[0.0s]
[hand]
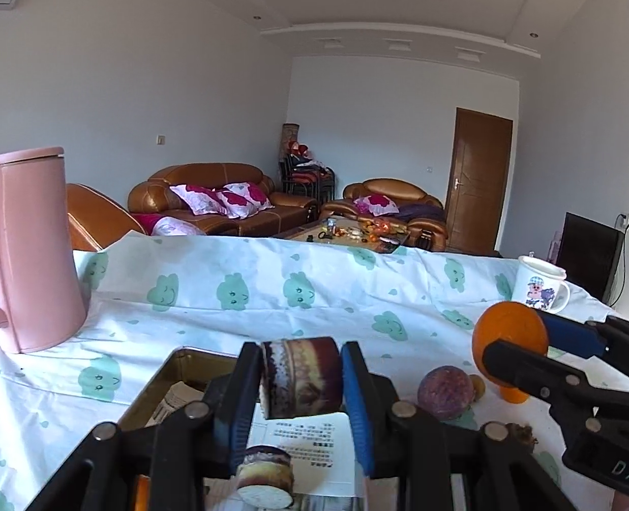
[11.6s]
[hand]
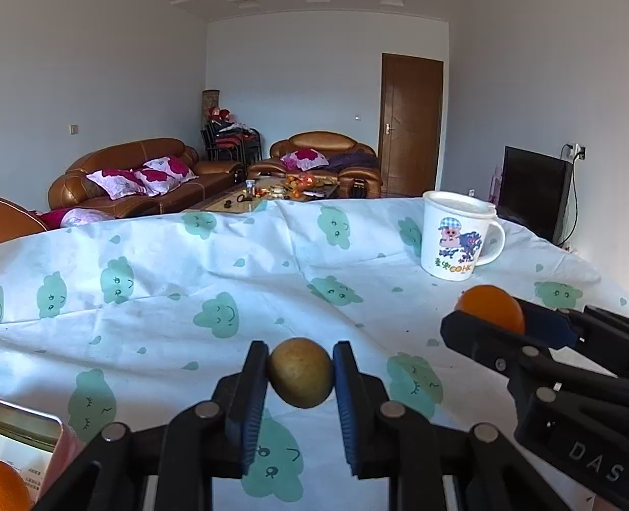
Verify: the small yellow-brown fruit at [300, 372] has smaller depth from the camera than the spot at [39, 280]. yes
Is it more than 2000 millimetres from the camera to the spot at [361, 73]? yes
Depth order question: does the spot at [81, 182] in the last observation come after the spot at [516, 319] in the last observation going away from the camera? yes
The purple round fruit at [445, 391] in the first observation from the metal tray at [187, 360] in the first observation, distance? about 210 millimetres
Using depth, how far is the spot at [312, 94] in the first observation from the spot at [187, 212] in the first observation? about 3201 millimetres
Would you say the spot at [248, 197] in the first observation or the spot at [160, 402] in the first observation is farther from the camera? the spot at [248, 197] in the first observation
